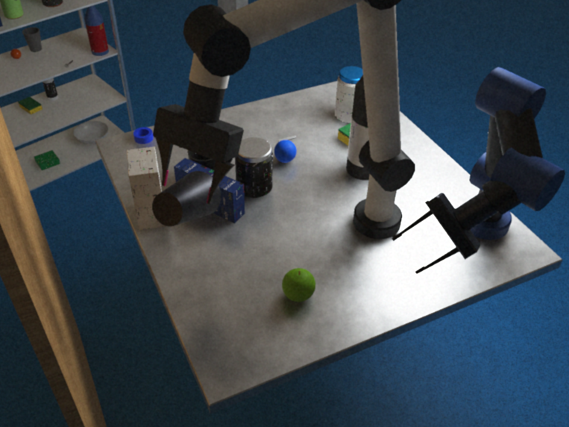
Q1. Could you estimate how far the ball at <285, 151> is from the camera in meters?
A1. 1.50 m

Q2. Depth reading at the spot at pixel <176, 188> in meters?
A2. 1.05 m

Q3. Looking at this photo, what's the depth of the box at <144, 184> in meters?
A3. 1.27 m

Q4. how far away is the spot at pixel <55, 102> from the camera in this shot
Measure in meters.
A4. 2.62 m

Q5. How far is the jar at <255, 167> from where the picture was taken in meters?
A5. 1.37 m

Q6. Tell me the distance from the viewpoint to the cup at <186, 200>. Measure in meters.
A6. 1.04 m

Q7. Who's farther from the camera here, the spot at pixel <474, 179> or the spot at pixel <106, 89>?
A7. the spot at pixel <106, 89>

